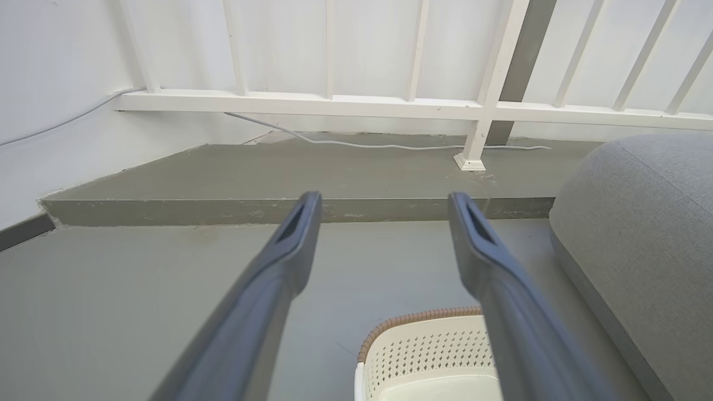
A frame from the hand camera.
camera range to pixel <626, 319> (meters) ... 0.46
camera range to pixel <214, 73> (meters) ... 0.79
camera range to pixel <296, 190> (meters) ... 0.73
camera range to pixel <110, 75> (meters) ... 0.63
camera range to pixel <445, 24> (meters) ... 0.83
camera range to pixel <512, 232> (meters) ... 0.76
